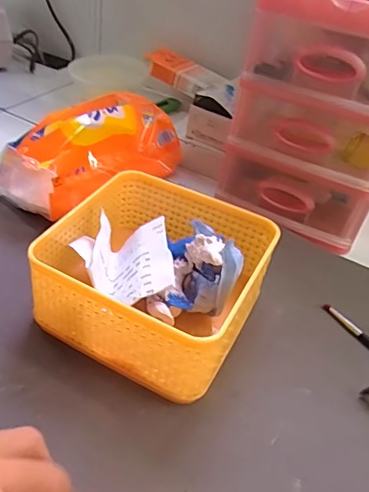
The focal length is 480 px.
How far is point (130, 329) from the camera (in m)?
0.30
